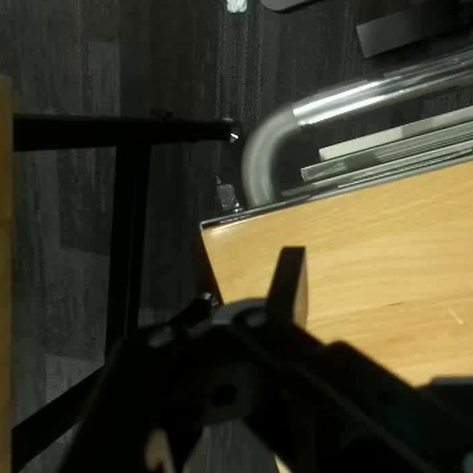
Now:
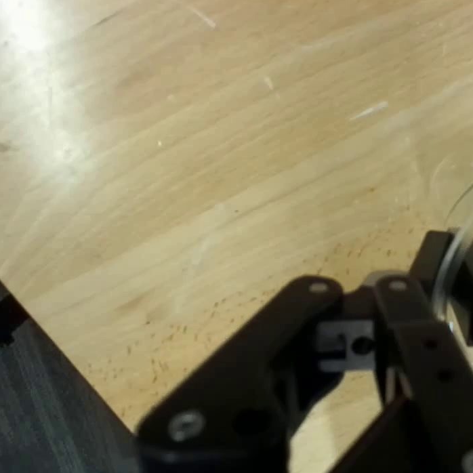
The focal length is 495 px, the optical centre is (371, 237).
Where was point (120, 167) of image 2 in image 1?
hidden
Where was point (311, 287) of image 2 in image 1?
on the gripper
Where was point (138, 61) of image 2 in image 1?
[404, 330]
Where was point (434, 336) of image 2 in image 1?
on the gripper
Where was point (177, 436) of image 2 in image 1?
on the gripper
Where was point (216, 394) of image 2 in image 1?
on the gripper
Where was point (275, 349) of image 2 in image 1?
on the gripper
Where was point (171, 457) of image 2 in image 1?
on the gripper
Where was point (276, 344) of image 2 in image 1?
on the gripper
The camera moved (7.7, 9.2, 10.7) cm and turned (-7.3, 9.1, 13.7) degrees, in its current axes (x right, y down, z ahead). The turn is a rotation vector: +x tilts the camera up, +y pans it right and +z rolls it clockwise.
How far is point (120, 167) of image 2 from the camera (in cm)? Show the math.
Match in image 1: hidden, so can't triangulate
Estimated depth ≈ 22.1 cm
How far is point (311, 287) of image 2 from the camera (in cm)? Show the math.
Match in image 1: it moves with the camera, so can't triangulate
Estimated depth ≈ 12.8 cm
